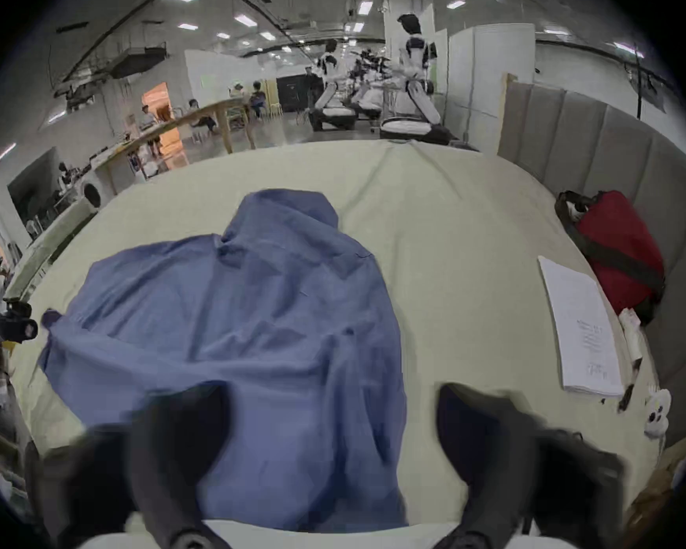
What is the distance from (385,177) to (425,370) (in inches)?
16.96

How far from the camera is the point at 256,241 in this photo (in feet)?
0.898

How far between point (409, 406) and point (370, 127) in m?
4.027

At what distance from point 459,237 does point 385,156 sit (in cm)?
42.2

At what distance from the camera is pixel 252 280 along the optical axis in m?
0.248

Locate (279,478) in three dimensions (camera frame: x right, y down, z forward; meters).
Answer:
(-0.046, 0.152, 0.115)

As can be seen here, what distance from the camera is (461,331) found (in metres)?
0.209

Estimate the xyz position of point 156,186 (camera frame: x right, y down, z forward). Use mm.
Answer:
(-817, -405, 707)

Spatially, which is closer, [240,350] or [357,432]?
[357,432]

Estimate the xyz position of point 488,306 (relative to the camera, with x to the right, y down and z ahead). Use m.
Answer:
(0.172, 0.035, 0.227)

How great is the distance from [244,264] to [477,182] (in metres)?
0.556

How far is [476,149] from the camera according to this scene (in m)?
2.250

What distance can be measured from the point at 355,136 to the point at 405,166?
2.702m

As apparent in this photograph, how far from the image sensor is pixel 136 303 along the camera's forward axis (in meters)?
0.240

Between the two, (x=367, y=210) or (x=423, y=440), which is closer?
(x=423, y=440)

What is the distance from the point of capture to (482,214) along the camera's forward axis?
1.193 feet

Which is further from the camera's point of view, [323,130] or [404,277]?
[323,130]

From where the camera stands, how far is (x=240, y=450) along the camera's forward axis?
0.130 metres

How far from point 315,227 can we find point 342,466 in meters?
0.267

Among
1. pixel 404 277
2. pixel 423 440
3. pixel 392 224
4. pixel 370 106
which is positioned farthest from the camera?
pixel 370 106

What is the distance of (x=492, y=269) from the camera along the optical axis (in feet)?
0.876

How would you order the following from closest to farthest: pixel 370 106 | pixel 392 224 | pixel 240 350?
1. pixel 240 350
2. pixel 392 224
3. pixel 370 106

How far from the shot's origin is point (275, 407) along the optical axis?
0.159 meters
